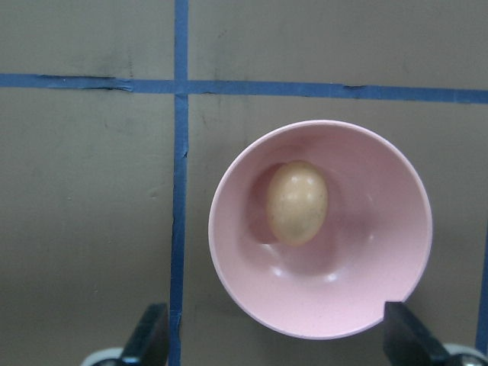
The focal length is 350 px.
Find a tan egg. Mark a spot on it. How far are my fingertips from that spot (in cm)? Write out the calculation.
Where the fingertips would meet: at (273, 310), depth ≈ 16.0 cm
Tan egg: at (297, 202), depth ≈ 23.2 cm
Ahead = object depth - fingertip depth = 23.2 - 16.0 = 7.2 cm
Right of the fingertips ≈ 2.1 cm
Down from the fingertips ≈ -4.5 cm
Total distance = √(ahead² + right² + down²) = √(7.2² + 2.1² + (-4.5)²) = 8.7 cm
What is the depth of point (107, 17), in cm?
26.4
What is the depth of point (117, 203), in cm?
27.4
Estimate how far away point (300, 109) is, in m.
0.264
